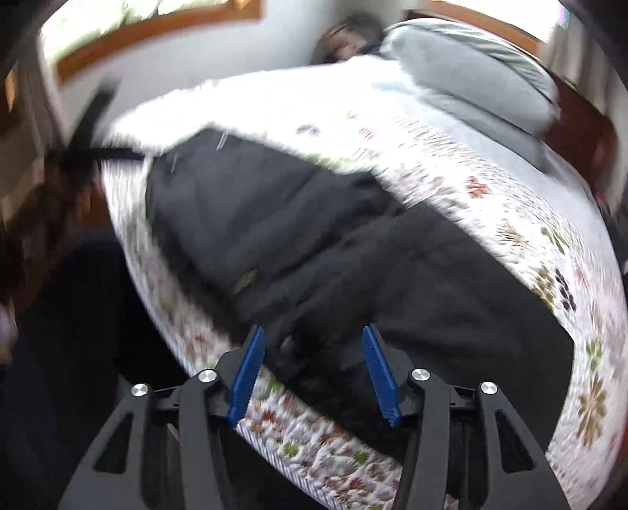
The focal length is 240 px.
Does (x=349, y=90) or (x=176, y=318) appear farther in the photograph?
(x=349, y=90)

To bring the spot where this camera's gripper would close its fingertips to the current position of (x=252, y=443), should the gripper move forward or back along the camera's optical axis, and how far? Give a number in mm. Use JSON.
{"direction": "forward", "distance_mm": 25}

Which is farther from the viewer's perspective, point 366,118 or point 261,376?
point 366,118

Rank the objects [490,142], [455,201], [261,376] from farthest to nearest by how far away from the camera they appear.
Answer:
[490,142]
[455,201]
[261,376]

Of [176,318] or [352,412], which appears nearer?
[352,412]

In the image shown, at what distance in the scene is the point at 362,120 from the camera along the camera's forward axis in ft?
1.693

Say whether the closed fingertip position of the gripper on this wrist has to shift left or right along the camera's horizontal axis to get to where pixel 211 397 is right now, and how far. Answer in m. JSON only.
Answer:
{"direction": "left", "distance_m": 0.035}

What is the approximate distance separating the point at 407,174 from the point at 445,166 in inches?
5.47

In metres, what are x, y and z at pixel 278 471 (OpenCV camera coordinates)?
(-0.029, 0.169, 0.144)

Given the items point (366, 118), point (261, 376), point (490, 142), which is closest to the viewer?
point (261, 376)

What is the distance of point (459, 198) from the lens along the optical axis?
364 mm

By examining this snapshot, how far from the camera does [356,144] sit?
0.430m

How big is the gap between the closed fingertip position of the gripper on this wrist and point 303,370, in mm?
61

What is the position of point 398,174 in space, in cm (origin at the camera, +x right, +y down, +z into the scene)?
(15.1, -16.3, 38.5)

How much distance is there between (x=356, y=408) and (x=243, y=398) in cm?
11.7

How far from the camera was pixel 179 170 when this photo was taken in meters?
0.267

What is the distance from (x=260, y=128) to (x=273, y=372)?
44.0 cm

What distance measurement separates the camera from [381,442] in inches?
5.83

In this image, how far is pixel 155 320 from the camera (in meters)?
0.207

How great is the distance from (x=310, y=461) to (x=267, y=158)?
0.317 metres

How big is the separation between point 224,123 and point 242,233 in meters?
0.364

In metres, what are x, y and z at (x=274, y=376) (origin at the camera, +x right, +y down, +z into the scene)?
(-0.032, 0.090, 0.182)

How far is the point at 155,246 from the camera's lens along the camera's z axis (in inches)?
9.62

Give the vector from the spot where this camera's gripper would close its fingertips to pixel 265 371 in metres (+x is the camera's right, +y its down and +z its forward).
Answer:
(-0.042, 0.051, 0.056)

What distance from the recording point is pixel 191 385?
66mm

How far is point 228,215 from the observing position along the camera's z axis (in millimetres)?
219

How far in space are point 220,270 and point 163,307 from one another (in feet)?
0.288
